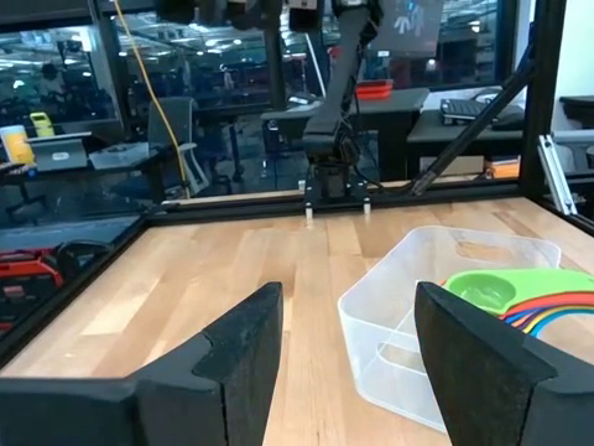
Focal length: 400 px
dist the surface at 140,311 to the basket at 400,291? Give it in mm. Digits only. 309
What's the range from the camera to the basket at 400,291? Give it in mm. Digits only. 412
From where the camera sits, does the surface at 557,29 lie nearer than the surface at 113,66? Yes
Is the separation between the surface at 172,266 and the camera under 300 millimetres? No
